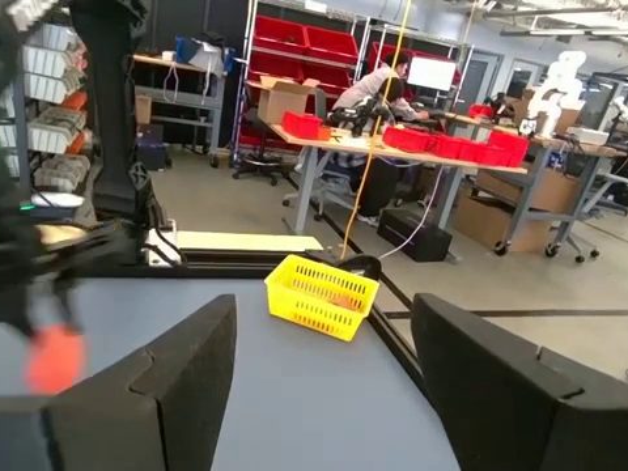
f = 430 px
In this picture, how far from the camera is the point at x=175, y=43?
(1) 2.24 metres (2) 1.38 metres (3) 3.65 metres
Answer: 3
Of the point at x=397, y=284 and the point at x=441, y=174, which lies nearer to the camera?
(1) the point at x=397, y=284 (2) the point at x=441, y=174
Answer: 1
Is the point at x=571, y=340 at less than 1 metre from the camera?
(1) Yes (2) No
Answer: 2
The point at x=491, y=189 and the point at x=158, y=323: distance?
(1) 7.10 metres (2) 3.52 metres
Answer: 2
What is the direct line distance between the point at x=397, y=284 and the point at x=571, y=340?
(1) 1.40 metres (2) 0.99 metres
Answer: 2
